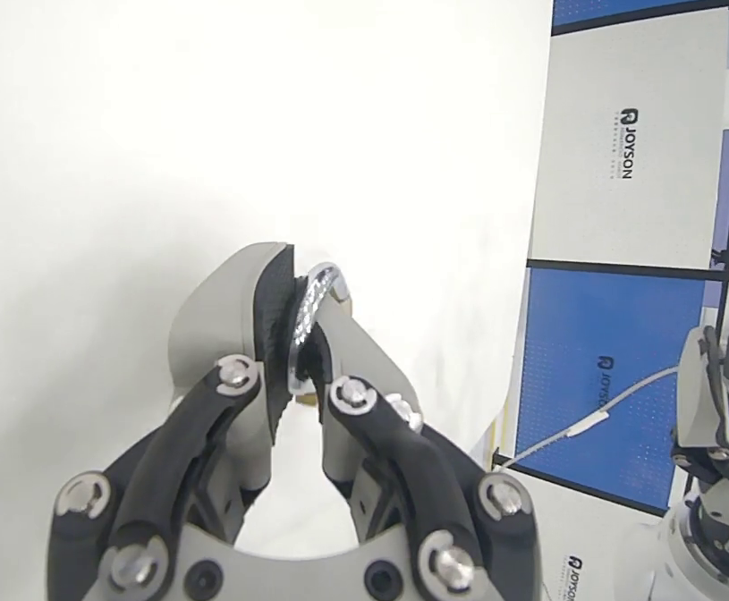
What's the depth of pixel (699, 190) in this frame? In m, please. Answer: 2.311 m.
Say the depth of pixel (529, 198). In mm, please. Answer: 510 mm.
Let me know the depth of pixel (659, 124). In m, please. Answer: 2.342 m.
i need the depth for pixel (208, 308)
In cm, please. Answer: 10.7 cm.
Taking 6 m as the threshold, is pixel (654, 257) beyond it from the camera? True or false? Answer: False.
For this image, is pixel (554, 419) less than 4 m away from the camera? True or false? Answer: True.
